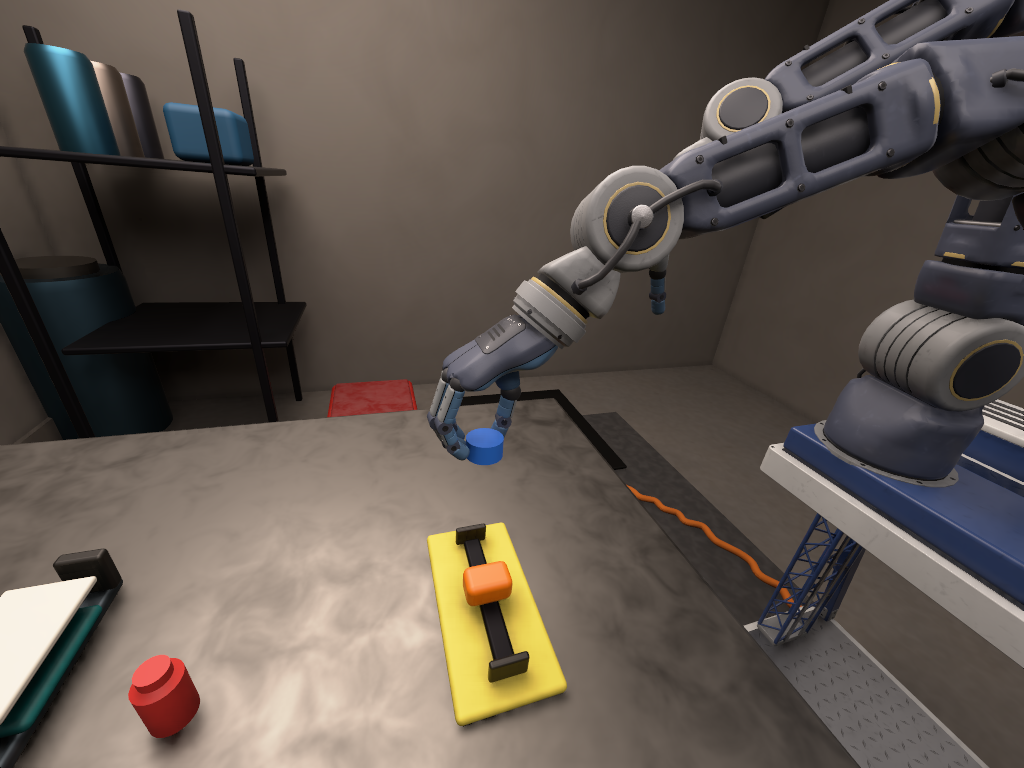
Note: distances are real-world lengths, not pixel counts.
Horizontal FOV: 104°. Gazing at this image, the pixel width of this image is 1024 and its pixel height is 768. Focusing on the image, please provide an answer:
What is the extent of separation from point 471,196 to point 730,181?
218.1 centimetres

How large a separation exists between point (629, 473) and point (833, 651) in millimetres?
983

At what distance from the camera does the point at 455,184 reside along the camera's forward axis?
2.19 metres

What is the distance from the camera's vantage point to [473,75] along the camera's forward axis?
1.99 metres

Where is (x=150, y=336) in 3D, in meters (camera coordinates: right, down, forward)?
(-1.427, -0.187, 1.582)

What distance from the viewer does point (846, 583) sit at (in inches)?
41.56

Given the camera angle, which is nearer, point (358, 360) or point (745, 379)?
point (358, 360)

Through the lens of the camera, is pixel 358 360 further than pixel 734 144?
Yes

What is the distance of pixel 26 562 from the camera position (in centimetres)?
47.0

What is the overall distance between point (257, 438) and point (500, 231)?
1.97 meters

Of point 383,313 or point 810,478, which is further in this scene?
point 383,313

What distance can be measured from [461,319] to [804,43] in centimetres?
266.3

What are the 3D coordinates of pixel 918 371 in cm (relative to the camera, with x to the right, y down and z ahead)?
(48.7, -1.5, 48.0)

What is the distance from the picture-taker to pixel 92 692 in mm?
362

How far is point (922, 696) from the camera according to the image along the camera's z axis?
3.774 feet

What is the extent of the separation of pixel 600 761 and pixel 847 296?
2.91 metres

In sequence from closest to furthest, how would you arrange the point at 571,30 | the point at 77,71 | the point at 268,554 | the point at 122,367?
the point at 268,554 → the point at 77,71 → the point at 122,367 → the point at 571,30

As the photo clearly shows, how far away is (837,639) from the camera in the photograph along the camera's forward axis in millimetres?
1094

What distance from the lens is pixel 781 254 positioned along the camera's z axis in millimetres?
2740

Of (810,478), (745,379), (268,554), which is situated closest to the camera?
(268,554)

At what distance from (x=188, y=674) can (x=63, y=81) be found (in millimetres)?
1840

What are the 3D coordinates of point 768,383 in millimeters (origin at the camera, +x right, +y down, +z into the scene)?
(1855, -4, 2898)

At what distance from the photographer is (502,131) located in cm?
214.1
